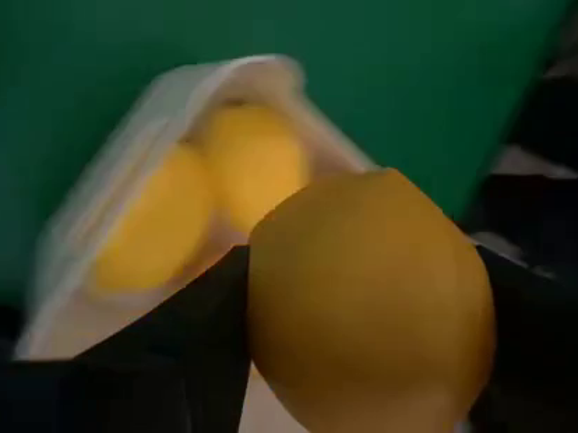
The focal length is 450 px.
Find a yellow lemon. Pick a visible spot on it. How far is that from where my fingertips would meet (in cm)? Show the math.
Where the fingertips would meet: pixel (364, 265), depth ≈ 11.0 cm
Yellow lemon: pixel (370, 301), depth ≈ 7.1 cm
Forward = object depth - fingertip depth = 7.1 - 11.0 = -3.9 cm
Right of the fingertips ≈ -0.3 cm
Down from the fingertips ≈ -0.1 cm
Straight-line distance = sqrt(forward^2 + right^2 + down^2) = sqrt((-3.9)^2 + (-0.3)^2 + (-0.1)^2) = 3.9 cm
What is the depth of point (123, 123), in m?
0.218
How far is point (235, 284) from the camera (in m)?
0.080
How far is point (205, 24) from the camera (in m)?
0.226
